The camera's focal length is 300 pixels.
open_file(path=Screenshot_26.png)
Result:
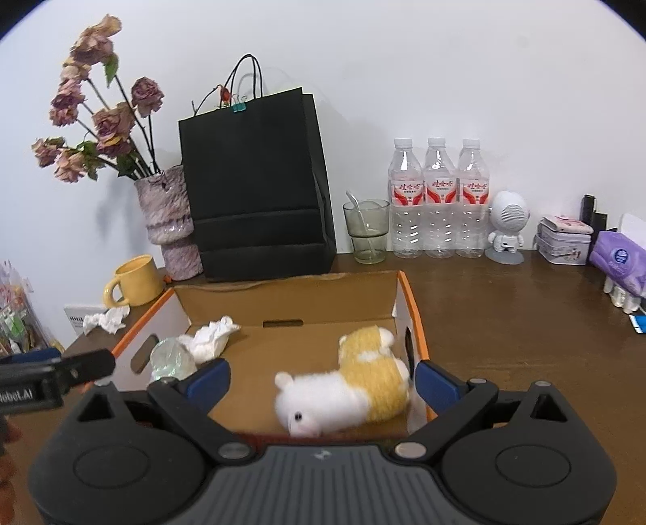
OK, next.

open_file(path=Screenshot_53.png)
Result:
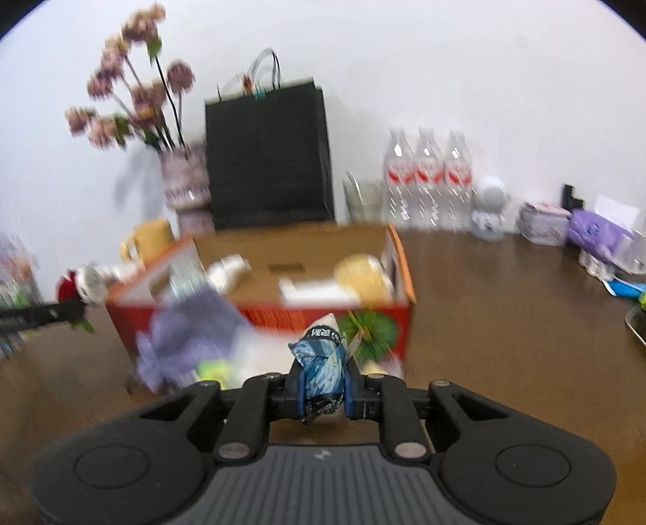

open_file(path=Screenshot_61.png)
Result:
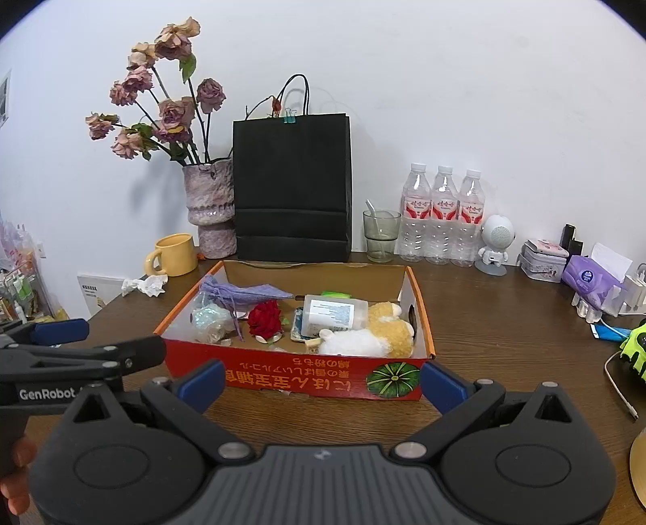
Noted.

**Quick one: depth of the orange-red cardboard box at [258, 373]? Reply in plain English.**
It's 0.327 m away.

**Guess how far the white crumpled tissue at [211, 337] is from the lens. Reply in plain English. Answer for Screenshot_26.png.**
0.357 m, roughly.

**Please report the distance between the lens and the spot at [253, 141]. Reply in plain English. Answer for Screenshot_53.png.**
I'd say 0.537 m.

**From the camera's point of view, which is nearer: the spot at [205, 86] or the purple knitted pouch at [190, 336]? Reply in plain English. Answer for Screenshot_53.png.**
Going with the purple knitted pouch at [190, 336].

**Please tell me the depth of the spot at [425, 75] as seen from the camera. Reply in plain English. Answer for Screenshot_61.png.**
The camera is 0.511 m from the spot at [425, 75].

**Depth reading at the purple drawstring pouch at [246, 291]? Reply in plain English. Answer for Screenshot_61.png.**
Its depth is about 0.425 m.

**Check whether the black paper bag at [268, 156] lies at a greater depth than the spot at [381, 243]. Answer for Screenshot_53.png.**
yes

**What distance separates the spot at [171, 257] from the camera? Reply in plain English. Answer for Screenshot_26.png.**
The camera is 0.586 m from the spot at [171, 257].

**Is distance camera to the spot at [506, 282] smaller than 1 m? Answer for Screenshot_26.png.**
yes

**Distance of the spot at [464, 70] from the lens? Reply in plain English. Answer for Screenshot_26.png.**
Around 0.399 m.

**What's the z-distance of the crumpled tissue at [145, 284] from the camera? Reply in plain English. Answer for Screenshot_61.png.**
I'd estimate 0.570 m.

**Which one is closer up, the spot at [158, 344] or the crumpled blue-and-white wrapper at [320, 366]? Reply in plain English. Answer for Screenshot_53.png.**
The nearer one is the crumpled blue-and-white wrapper at [320, 366].

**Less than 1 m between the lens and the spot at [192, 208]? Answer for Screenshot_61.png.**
yes

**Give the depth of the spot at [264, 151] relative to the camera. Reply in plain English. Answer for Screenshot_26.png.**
Approximately 0.449 m.

